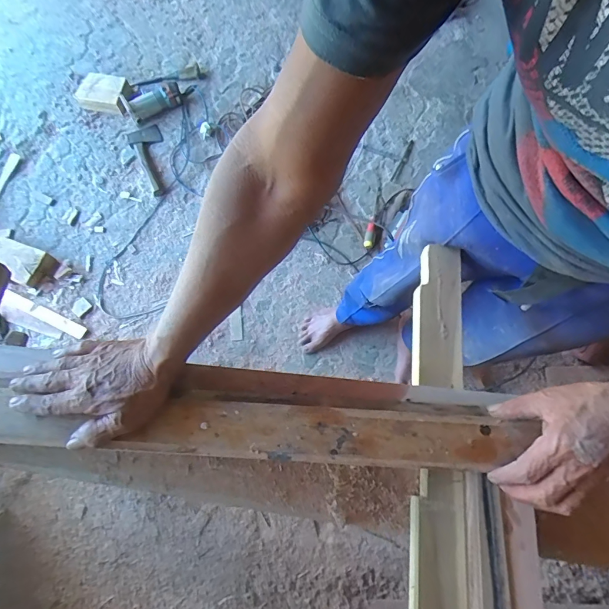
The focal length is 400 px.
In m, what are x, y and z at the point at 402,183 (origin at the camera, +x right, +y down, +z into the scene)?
(0.340, -0.422, 1.380)

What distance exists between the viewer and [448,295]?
1.719ft

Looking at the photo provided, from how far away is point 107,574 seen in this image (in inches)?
39.96

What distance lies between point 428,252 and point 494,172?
0.521 feet

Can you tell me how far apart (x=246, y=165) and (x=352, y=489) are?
1.244 ft

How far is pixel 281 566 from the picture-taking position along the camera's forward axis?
0.998m

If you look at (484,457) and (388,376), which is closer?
(484,457)

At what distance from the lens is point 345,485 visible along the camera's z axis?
0.470 m

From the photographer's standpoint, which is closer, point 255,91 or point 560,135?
point 560,135

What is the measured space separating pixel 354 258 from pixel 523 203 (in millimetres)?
927

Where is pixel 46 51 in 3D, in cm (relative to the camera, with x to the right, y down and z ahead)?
(-96.2, -94.4, 148.0)

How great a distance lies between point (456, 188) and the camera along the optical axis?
491 mm

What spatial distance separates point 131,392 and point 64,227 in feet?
3.800

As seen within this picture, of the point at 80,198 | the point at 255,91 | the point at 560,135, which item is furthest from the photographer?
the point at 255,91

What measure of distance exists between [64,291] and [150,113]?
68.1cm

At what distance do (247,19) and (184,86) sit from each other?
0.441m

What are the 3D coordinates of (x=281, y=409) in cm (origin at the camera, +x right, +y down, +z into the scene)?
(-2.4, 11.4, 42.9)

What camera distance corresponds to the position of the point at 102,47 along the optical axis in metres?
1.485

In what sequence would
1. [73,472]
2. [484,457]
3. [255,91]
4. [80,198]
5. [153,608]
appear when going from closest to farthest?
[484,457] → [73,472] → [153,608] → [80,198] → [255,91]

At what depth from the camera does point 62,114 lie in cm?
141.4

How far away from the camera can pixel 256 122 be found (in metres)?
0.288

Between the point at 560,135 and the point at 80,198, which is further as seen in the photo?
the point at 80,198

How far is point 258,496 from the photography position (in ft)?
1.550
